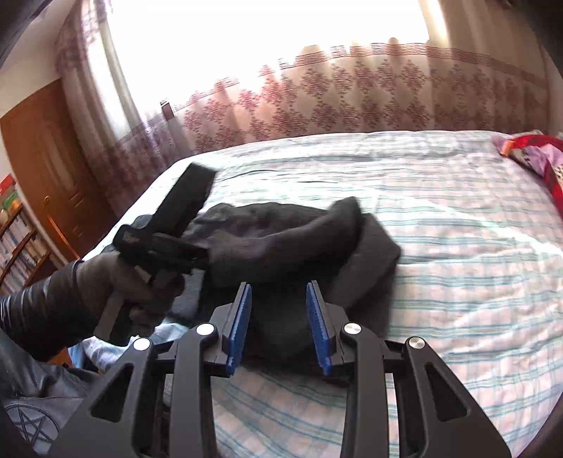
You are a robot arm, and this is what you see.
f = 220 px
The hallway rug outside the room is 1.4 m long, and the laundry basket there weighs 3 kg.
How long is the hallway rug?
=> 1.4 m
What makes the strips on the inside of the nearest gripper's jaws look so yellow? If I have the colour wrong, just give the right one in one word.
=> Blue
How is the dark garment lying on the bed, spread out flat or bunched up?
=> Loosely bunched up
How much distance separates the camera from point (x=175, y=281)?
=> Judging by eye, point (x=175, y=281) is 20.6 cm from the camera.
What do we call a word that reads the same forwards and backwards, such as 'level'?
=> A word that reads the same in both directions is called a palindrome.
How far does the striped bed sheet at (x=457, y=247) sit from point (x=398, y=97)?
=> The 3D distance between point (x=398, y=97) and the striped bed sheet at (x=457, y=247) comes to 73.5 cm.
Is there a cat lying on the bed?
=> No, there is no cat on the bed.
